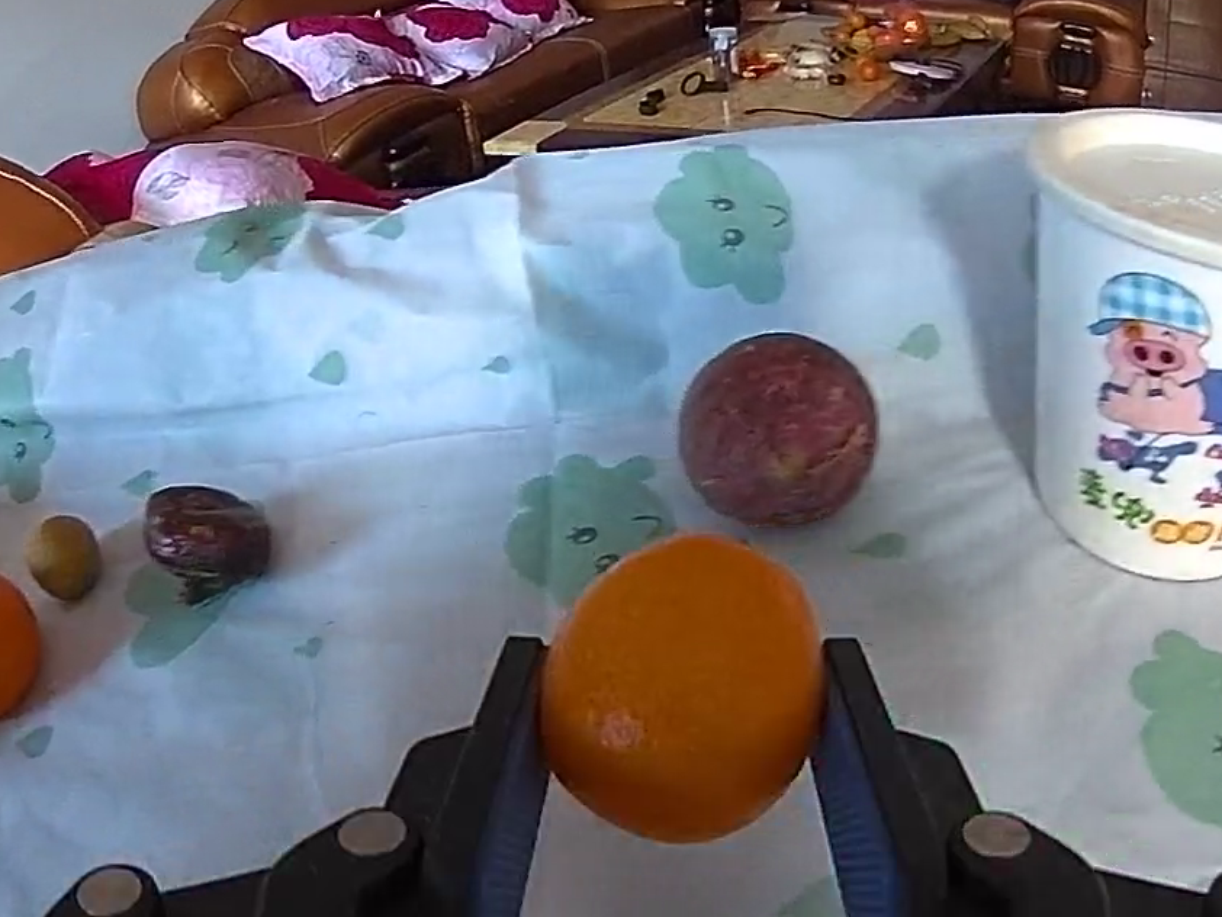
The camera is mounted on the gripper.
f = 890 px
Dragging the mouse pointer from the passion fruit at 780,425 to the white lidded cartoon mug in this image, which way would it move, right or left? right
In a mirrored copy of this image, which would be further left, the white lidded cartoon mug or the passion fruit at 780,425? the white lidded cartoon mug
